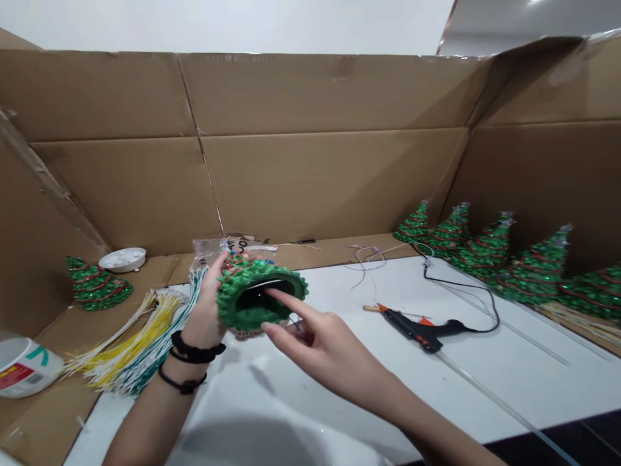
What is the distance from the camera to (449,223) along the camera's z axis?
26.03 inches

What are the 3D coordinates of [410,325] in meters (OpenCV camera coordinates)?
(0.185, 0.237, 0.440)

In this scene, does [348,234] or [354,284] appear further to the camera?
[348,234]

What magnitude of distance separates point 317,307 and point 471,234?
2.071 feet

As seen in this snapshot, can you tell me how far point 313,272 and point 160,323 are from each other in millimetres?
388

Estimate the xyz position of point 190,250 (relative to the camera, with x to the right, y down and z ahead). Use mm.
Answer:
(-402, 78, 619)

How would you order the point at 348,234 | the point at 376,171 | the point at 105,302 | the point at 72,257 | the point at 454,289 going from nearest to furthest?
1. the point at 72,257
2. the point at 105,302
3. the point at 454,289
4. the point at 376,171
5. the point at 348,234

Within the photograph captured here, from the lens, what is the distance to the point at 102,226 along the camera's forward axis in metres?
0.475

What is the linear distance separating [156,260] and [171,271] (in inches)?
3.81

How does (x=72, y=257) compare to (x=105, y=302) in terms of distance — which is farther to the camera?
(x=105, y=302)

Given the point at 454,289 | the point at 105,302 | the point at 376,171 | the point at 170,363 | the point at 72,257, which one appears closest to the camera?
the point at 170,363

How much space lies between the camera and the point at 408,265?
655 millimetres

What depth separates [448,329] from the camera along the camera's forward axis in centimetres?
44.2

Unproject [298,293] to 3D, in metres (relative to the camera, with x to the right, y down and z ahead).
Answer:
(-0.015, 0.091, 0.235)

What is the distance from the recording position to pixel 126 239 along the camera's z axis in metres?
0.519

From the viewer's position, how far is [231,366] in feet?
1.085

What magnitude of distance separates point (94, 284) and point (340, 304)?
54.7 centimetres

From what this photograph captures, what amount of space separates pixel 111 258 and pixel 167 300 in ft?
0.927

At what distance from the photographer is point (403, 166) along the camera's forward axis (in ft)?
2.270

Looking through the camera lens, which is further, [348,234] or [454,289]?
[348,234]

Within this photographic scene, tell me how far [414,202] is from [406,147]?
0.845 ft

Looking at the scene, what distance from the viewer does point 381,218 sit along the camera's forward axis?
793mm

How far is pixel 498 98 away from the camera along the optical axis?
0.590 metres
